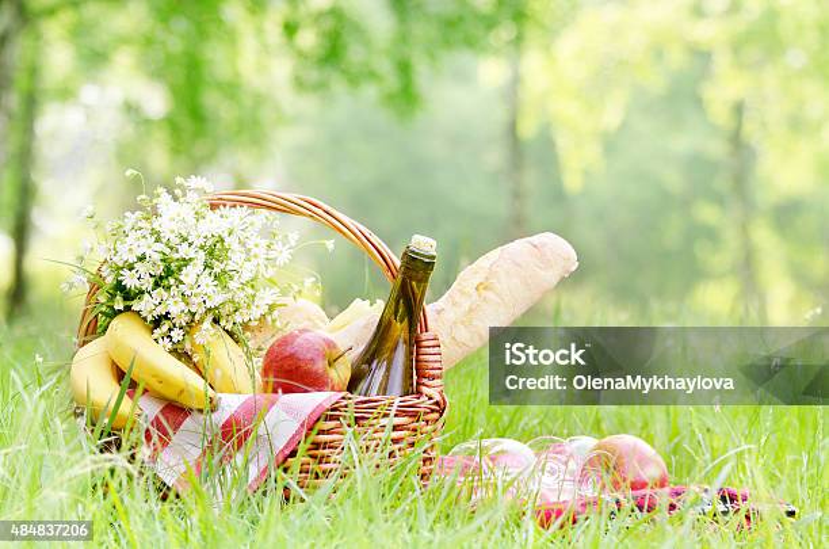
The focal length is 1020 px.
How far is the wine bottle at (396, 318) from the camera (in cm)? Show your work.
Edge pixels: (413, 235), (381, 395)
Actual size: about 38.4 cm
Size in pixels = sqrt((413 - 381)^2 + (395 - 235)^2) = 163 px
Depth = focal length * actual size / size in pixels = 1020 * 38.4 / 163 = 240.3 cm
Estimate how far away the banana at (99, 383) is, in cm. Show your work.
Edge pixels: (85, 344), (123, 428)
Actual size: about 20.3 cm
Size in pixels = sqrt((123 - 85)^2 + (428 - 344)^2) = 92 px
Depth = focal length * actual size / size in pixels = 1020 * 20.3 / 92 = 225.1 cm
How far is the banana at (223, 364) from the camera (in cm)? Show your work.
Edge pixels: (196, 327), (246, 394)
Actual size: about 19.3 cm
Size in pixels = sqrt((246 - 196)^2 + (394 - 327)^2) = 84 px
Depth = focal length * actual size / size in pixels = 1020 * 19.3 / 84 = 234.4 cm
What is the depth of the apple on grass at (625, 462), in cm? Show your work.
Edge pixels: (582, 472), (668, 470)
Actual size: about 21.0 cm
Size in pixels = sqrt((668 - 582)^2 + (472 - 470)^2) = 86 px
Depth = focal length * actual size / size in pixels = 1020 * 21.0 / 86 = 249.1 cm
